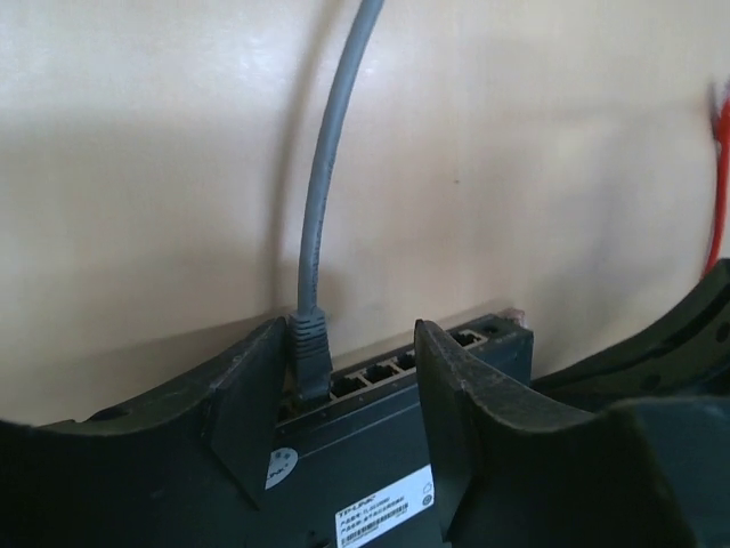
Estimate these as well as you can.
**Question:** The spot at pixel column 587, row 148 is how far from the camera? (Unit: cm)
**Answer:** 21.9 cm or so.

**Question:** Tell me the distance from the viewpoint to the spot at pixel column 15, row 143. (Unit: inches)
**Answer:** Depth: 4.0 in.

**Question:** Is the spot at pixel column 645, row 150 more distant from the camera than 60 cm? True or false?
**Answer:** False

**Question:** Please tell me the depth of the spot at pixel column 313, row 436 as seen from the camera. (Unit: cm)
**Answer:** It's about 13.8 cm away.

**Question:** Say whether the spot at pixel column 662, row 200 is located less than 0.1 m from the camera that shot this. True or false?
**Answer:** False

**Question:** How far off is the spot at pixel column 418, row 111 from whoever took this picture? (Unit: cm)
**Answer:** 16.0 cm, roughly.

